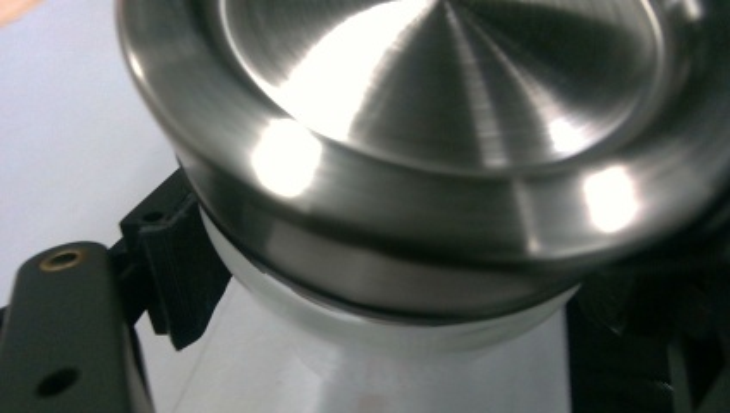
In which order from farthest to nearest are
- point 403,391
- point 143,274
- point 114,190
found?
point 114,190 > point 403,391 > point 143,274

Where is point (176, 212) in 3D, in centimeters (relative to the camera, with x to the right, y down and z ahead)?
(-3.9, 0.1, 7.8)

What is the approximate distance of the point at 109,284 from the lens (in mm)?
64

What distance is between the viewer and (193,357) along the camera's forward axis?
19.8 cm

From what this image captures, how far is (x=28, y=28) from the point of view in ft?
1.134

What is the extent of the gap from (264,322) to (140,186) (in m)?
0.134

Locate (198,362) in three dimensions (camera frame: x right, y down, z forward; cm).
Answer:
(-8.7, 8.3, 19.7)

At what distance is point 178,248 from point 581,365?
234 millimetres

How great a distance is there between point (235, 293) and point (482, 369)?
150mm

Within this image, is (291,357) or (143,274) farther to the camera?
(291,357)

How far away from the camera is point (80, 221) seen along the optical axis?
9.30 inches

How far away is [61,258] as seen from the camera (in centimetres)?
7.0

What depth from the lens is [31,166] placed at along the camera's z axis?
25.6 cm

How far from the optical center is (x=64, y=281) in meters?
0.064

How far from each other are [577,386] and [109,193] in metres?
0.317

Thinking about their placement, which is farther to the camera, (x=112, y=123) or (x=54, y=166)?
(x=112, y=123)

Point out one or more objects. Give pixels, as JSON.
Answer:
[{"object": "clear jar", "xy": [379, 362]}]

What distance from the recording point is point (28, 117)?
0.281 meters
